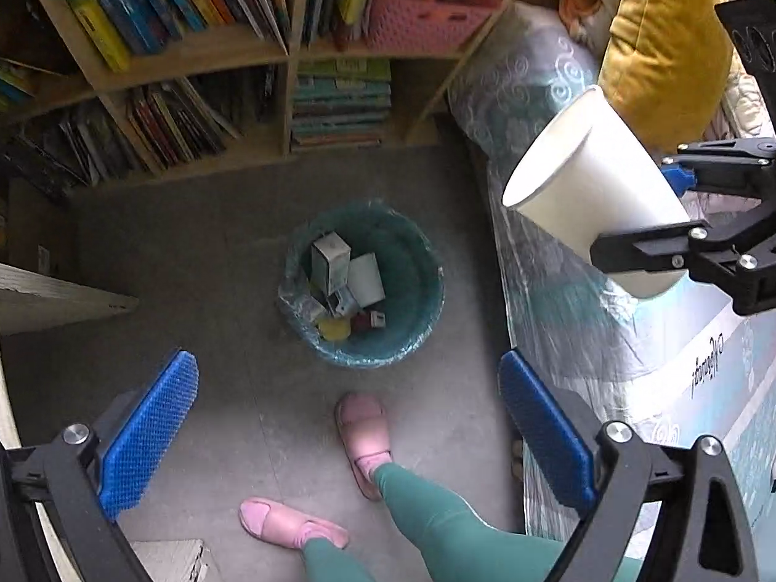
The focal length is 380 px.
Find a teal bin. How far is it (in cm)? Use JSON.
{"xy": [409, 266], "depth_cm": 63.4}
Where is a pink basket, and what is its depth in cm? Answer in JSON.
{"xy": [403, 25], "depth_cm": 44.4}
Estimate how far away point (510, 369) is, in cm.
9.8
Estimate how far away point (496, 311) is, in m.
0.851
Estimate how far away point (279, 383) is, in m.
0.743
